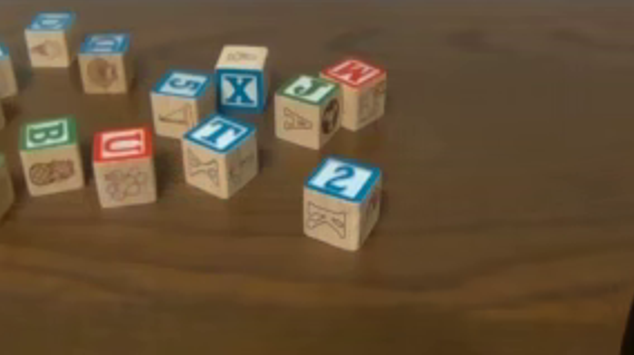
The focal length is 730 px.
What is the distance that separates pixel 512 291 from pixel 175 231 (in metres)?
0.162

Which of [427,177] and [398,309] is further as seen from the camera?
[427,177]

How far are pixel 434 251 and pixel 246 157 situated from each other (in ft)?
0.352

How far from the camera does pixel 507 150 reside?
42.9 centimetres

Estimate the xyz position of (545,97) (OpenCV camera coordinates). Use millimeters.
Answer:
(144, -52, 476)

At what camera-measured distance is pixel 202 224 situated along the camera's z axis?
37.1cm

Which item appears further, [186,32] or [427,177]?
[186,32]

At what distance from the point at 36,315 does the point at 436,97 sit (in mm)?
278

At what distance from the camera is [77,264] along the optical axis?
1.138 feet

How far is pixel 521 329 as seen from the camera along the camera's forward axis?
12.72 inches

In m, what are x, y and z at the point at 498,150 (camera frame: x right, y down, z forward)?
(0.103, -0.017, 0.429)

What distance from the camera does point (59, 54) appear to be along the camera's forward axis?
49.4 cm

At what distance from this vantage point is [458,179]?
1.329 feet

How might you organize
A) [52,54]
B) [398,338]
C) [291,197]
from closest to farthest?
[398,338] → [291,197] → [52,54]

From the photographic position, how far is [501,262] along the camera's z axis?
1.164ft

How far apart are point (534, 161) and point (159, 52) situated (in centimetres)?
27.2

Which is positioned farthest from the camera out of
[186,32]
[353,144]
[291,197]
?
[186,32]

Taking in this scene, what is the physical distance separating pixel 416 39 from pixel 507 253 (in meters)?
0.230

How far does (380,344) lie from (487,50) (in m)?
0.282

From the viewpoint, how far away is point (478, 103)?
470 mm

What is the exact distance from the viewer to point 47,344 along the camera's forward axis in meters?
0.307

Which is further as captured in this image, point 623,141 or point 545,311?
point 623,141

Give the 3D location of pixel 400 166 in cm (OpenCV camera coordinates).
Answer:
(4.6, -0.7, 41.5)
